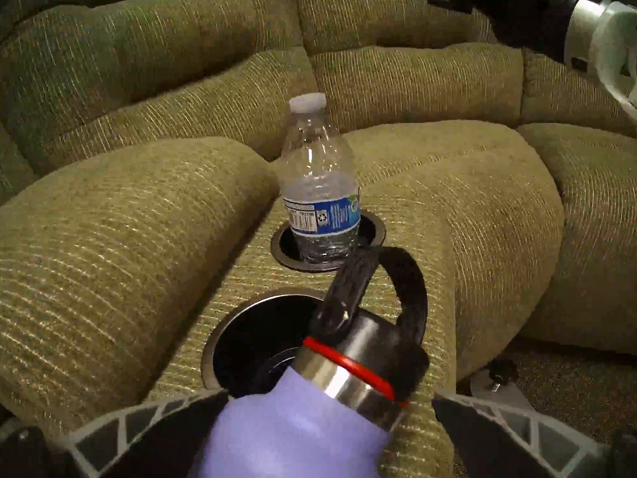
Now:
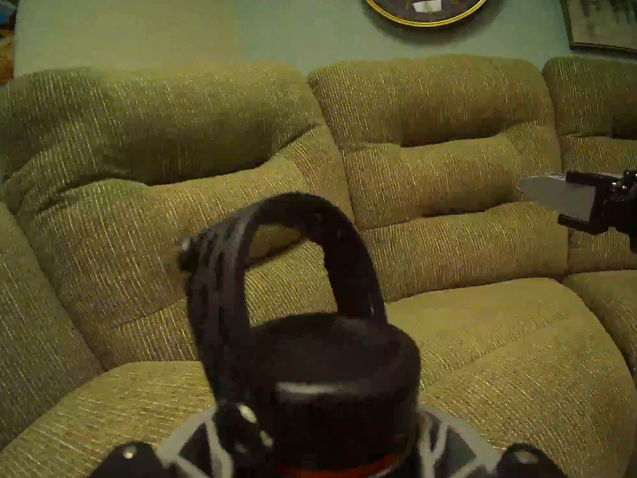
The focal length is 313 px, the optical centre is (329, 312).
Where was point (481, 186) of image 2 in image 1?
[439, 20]
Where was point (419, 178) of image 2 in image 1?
[374, 3]
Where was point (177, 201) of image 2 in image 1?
[115, 15]
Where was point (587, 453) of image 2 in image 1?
[505, 249]
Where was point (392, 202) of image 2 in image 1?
[344, 25]
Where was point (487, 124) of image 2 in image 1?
out of view
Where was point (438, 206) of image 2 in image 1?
[394, 35]
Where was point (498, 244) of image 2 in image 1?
[452, 80]
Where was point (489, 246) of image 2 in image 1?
[443, 81]
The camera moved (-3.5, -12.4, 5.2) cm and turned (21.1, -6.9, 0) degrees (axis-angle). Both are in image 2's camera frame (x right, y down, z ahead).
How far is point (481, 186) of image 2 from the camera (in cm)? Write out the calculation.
In image 1: (439, 20)
Lens distortion: too large to triangulate
Depth ≈ 81.4 cm
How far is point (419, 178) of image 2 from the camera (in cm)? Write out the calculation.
In image 1: (374, 3)
Lens distortion: too large to triangulate
Depth ≈ 79.8 cm
